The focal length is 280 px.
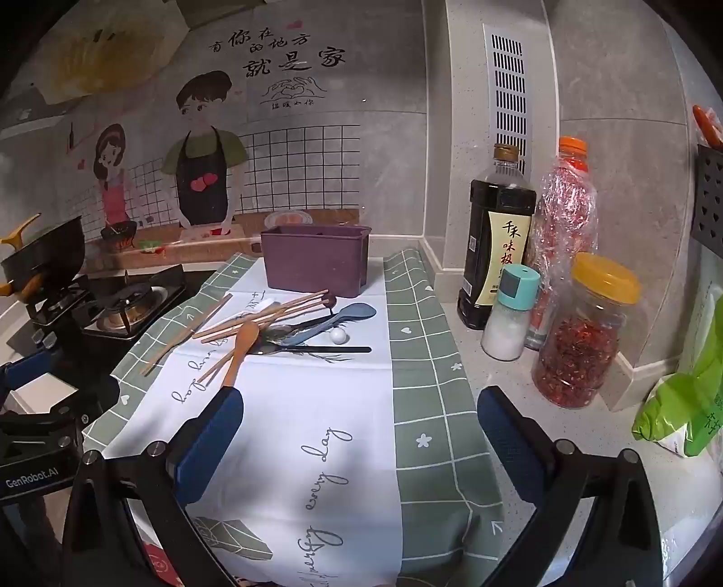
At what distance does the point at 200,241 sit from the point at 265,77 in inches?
17.67

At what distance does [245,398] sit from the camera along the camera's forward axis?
27.2 centimetres

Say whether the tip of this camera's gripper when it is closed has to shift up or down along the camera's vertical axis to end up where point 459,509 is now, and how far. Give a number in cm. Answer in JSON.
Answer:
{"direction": "down", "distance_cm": 10.7}

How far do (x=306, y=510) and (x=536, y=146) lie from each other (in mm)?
551

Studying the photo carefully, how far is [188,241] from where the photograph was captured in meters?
0.642

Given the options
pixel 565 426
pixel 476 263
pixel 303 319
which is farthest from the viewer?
pixel 303 319

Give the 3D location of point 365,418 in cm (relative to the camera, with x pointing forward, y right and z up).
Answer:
(25.5, 0.5, -10.9)

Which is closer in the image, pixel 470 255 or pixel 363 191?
pixel 470 255

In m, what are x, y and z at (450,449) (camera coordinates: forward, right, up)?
(0.210, 0.078, -0.123)

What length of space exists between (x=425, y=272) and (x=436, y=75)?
0.401 metres

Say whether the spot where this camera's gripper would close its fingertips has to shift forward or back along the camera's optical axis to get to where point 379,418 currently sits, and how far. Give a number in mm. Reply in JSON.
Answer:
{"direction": "forward", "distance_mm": 125}

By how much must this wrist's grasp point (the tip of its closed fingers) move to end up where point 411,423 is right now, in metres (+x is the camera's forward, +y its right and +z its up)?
(0.115, 0.047, -0.074)

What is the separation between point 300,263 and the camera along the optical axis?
0.465 m

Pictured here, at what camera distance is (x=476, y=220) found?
33.6cm

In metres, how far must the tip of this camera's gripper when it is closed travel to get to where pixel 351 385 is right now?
0.171

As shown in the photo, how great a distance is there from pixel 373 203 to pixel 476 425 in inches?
19.90

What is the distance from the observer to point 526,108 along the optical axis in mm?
299

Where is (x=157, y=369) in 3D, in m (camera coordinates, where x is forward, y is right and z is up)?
(0.293, -0.271, -0.084)

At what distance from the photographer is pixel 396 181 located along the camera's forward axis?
1.844 feet

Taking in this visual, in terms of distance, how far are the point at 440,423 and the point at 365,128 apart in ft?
1.840

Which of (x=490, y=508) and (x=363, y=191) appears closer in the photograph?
(x=490, y=508)

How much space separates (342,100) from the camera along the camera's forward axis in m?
0.473

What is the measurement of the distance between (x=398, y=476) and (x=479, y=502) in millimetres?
71

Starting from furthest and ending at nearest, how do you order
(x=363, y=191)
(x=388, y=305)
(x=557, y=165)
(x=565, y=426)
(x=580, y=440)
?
(x=363, y=191) → (x=388, y=305) → (x=557, y=165) → (x=565, y=426) → (x=580, y=440)

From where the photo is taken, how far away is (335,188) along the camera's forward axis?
57.6 centimetres

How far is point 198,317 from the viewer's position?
15.96 inches

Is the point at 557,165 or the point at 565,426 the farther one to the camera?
the point at 557,165
